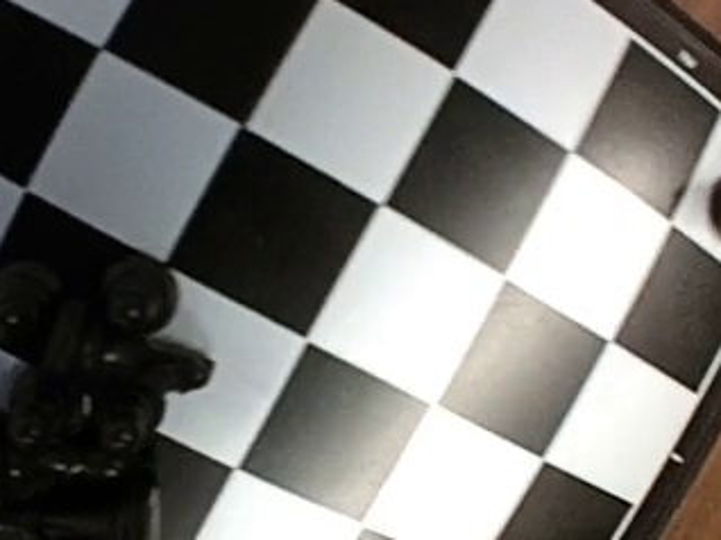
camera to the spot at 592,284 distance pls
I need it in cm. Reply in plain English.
Depth: 16.8 cm.
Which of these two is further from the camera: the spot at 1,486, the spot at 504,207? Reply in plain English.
The spot at 504,207, it's more distant.
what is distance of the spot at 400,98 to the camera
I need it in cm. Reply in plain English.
15.4 cm from the camera.
